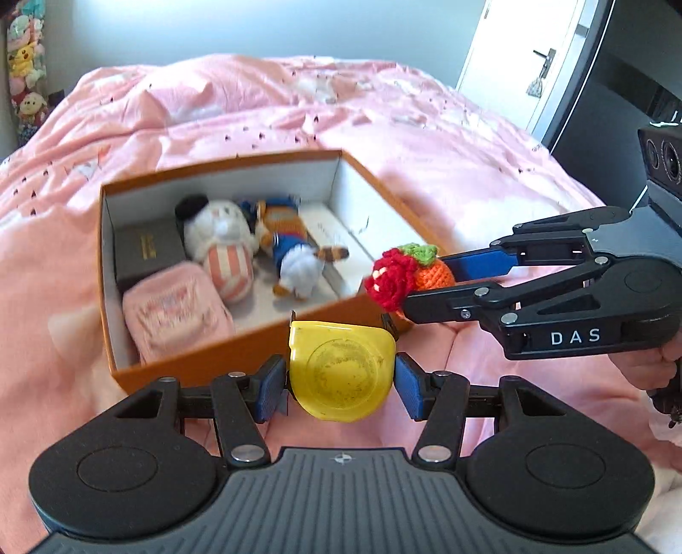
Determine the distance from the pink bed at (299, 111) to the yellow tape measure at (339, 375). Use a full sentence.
The yellow tape measure at (339, 375) lies at a distance from the pink bed at (299, 111) of about 602 millimetres.
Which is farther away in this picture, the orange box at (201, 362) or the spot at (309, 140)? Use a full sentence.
From the camera's viewpoint, the farther of the orange box at (201, 362) and the spot at (309, 140) is the spot at (309, 140).
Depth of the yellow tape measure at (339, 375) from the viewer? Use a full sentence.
The photo places the yellow tape measure at (339, 375) at a depth of 143 millimetres.
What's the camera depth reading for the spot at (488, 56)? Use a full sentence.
The spot at (488, 56) appears at a camera distance of 1822 millimetres.
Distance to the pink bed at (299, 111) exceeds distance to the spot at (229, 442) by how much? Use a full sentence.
How much farther the pink bed at (299, 111) is than the spot at (229, 442) from the camera: 523 millimetres.
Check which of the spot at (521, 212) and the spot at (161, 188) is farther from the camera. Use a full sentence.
Of the spot at (521, 212) and the spot at (161, 188), the one sitting further away is the spot at (521, 212).
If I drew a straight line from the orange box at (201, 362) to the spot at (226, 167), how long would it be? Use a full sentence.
The Euclidean distance from the orange box at (201, 362) to the spot at (226, 167) measures 228 millimetres.
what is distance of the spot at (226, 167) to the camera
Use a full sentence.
The photo places the spot at (226, 167) at a depth of 316 millimetres.
